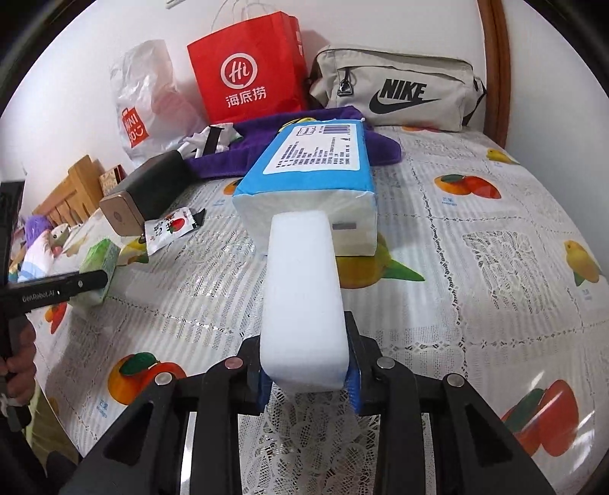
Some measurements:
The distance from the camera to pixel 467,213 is 0.178 m.
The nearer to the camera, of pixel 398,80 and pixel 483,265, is pixel 483,265.
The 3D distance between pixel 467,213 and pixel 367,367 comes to 0.180 m.
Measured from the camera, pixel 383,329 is 0.120 m away.
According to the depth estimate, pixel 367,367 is 0.077 m from the camera.
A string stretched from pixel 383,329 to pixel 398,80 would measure 0.438 m.
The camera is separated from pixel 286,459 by 0.078 m.
